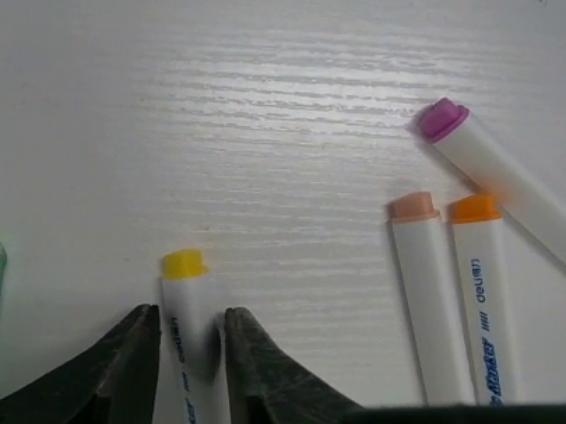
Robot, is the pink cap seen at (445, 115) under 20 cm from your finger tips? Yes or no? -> Yes
